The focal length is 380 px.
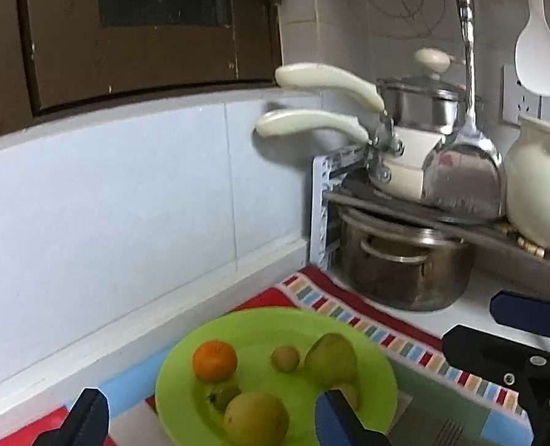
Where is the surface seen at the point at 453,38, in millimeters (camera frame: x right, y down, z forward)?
(251, -264, 433)

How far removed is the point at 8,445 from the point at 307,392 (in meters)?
0.281

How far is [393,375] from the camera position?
321 mm

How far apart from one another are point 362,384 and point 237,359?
12.3 centimetres

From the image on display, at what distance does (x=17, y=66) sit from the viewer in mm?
260

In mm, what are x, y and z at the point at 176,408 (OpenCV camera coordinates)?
(-81, 157, 283)

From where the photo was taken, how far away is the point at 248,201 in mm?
442

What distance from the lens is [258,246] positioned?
47.5 cm

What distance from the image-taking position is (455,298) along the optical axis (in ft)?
1.513

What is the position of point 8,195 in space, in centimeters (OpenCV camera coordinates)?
(-19.3, -3.0, 22.8)

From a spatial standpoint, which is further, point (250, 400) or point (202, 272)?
point (202, 272)

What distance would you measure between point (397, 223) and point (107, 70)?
0.355 metres

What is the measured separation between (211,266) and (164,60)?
0.799 feet

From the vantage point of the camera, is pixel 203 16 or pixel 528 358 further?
pixel 203 16

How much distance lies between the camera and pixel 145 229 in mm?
337

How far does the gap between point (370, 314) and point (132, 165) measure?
1.050ft

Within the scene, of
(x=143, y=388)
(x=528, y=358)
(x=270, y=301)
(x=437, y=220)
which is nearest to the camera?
(x=528, y=358)

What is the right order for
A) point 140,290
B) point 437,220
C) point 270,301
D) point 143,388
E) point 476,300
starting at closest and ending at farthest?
1. point 143,388
2. point 140,290
3. point 437,220
4. point 270,301
5. point 476,300

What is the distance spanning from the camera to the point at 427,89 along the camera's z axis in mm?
393

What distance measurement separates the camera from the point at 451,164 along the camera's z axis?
0.379 meters

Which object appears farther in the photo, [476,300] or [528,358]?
[476,300]

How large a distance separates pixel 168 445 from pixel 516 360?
0.889 ft

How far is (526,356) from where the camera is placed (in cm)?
11.0
